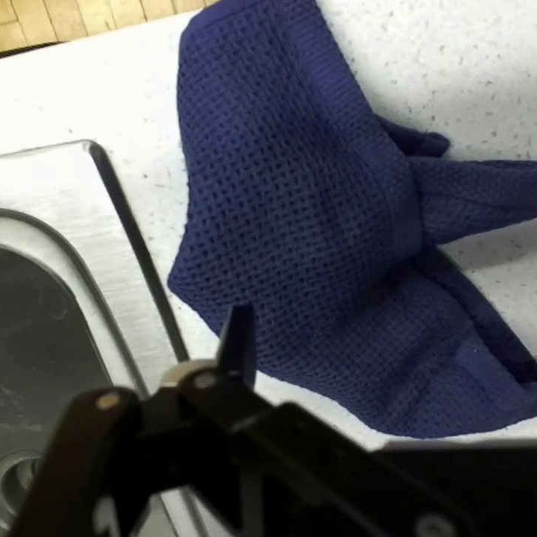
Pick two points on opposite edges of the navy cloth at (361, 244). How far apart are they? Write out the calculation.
Actual size ≈ 13.4 cm
Endpoints: (289, 382), (420, 132)
Size in the image = √((420 − 289)² + (382 − 132)²) = 282 px
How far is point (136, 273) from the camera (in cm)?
28.9
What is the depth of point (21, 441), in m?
0.50
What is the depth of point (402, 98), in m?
0.26
